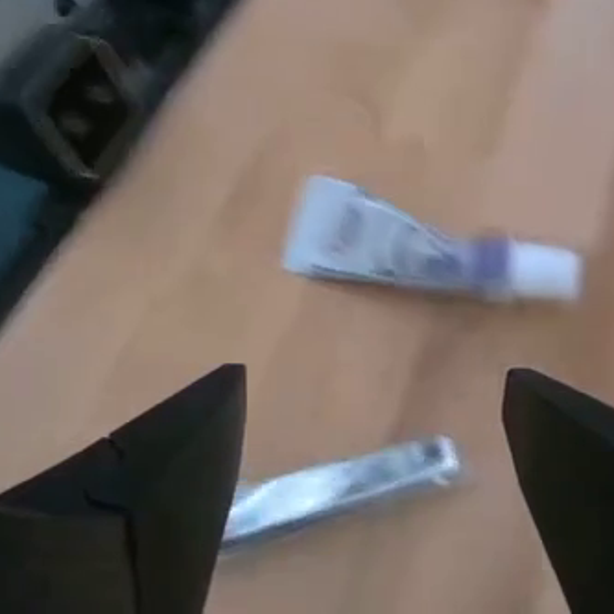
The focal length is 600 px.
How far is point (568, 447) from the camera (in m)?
0.09
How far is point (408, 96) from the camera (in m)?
0.26
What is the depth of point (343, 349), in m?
0.20
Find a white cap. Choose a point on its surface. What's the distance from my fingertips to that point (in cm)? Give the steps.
Where the fingertips would meet: pixel (389, 388), depth ≈ 10.9 cm
White cap: pixel (543, 264), depth ≈ 18.4 cm
Ahead = object depth − fingertip depth = 18.4 − 10.9 = 7.5 cm
Right of the fingertips ≈ 5.4 cm
Down from the fingertips ≈ -2.5 cm
Total distance = √(ahead² + right² + down²) = √(7.5² + 5.4² + (-2.5)²) = 9.6 cm
